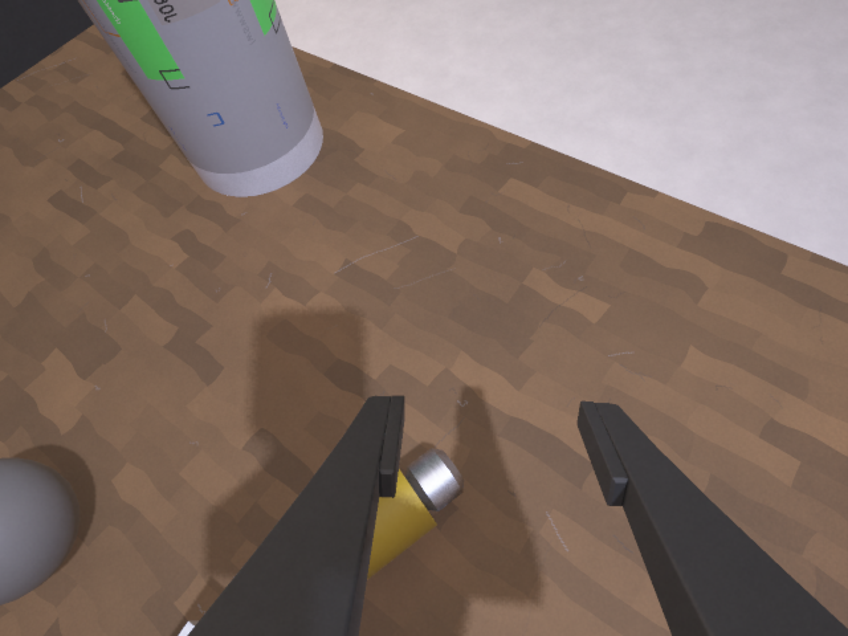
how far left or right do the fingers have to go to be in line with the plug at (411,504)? 0.7 inches to the left
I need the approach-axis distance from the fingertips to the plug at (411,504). 1.2 inches
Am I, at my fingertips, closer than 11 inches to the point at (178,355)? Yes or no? yes
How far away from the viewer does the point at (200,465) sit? 7.3 inches
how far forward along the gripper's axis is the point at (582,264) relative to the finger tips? 4.5 inches
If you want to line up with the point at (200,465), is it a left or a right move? left
